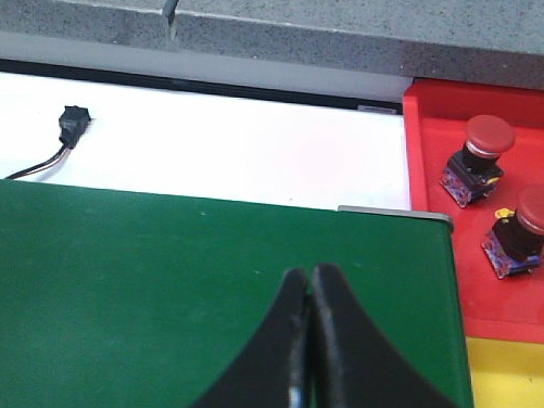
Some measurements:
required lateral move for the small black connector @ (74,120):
left
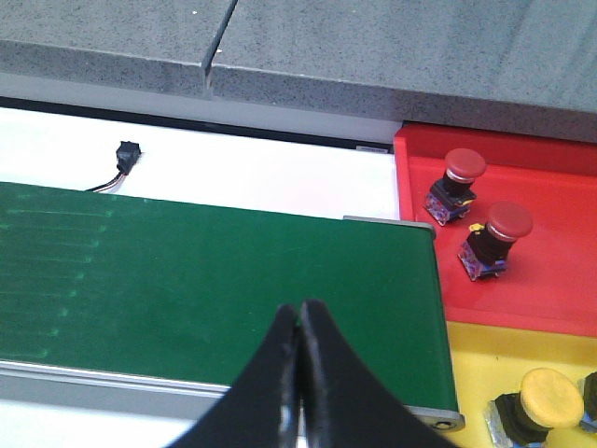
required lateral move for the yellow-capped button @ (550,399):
right
